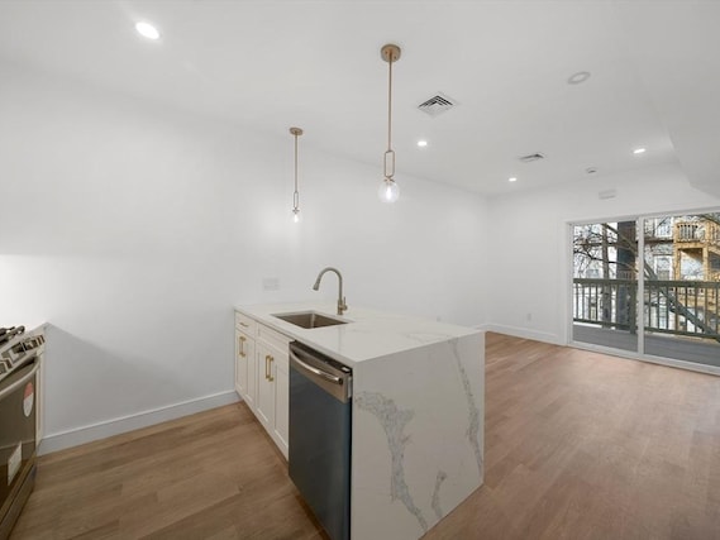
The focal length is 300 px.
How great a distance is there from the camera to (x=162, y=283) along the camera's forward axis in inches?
105

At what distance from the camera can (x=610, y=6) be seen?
4.89ft

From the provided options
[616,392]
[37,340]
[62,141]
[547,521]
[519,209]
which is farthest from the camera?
[519,209]

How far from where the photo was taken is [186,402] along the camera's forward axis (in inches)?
108

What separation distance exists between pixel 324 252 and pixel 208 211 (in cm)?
127

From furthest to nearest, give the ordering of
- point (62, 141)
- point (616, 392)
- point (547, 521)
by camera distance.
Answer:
point (616, 392)
point (62, 141)
point (547, 521)

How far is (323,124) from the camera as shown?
9.76 ft

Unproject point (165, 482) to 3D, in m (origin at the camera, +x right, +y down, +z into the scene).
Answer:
(-1.18, 1.30, 1.92)

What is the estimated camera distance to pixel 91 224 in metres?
2.41

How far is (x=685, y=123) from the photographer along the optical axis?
2.06 metres

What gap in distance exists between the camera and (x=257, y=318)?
7.70ft

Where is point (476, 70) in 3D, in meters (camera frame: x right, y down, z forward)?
(0.83, -1.40, 2.06)

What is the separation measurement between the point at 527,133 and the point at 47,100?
404 cm

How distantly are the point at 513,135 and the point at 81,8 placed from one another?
11.2ft

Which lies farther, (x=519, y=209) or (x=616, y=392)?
(x=519, y=209)

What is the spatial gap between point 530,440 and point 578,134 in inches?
117

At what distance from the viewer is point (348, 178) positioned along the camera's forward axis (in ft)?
12.5

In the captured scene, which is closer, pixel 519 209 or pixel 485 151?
pixel 485 151

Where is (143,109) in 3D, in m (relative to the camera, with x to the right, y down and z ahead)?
(-1.79, -1.34, 2.61)

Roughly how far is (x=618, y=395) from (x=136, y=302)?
15.0 feet

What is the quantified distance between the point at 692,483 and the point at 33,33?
482cm

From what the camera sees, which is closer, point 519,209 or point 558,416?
point 558,416

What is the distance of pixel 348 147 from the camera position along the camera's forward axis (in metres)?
3.50
